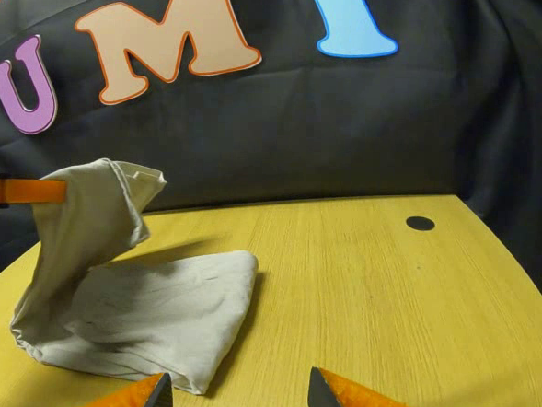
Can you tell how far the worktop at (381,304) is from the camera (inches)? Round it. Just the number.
13
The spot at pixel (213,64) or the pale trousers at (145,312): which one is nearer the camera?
pale trousers at (145,312)
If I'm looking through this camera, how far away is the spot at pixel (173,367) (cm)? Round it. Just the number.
23
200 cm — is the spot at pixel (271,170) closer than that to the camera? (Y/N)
Y
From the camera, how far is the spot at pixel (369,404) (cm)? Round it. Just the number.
9
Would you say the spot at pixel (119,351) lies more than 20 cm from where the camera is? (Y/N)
Y
